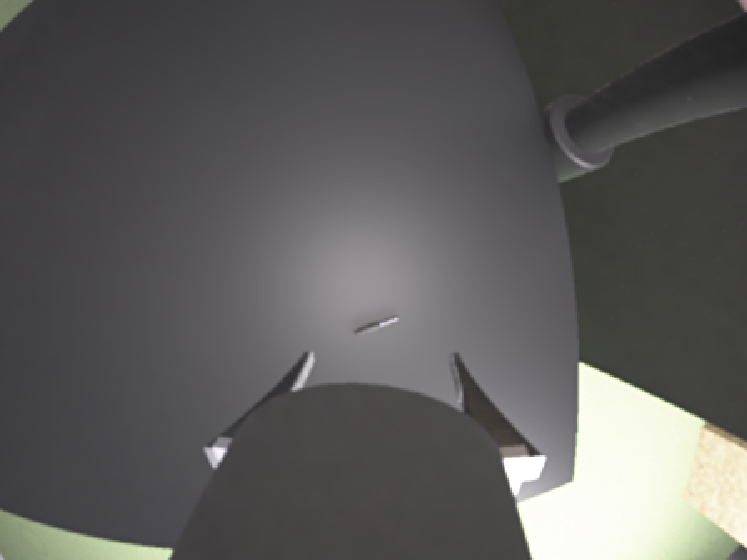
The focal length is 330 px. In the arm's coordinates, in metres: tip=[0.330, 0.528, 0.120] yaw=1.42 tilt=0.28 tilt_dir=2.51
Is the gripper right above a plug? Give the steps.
Plug: at (374, 327)
Spot straight below the gripper: (369, 316)
Error right in the image ≈ 0.004 m
Error up in the image ≈ -0.009 m
Image right, in the arm's axes = (cos(yaw), sin(yaw)) = (cos(1.42), sin(1.42)) = (0.150, 0.989)
Image up, in the arm's axes = (-sin(yaw), cos(yaw)) = (-0.989, 0.150)
Move = error right × image right + error up × image up = 0.004 × (0.150, 0.989) + (-0.009) × (-0.989, 0.150) = (0.010, 0.003) m
Target = tip + move = (0.330, 0.528) + (0.010, 0.003) = (0.340, 0.531) m
Length of the move = √(0.010² + 0.003²) = 0.010 m
Lined up (within 0.02 m)? 0.010 < 0.02, so yes
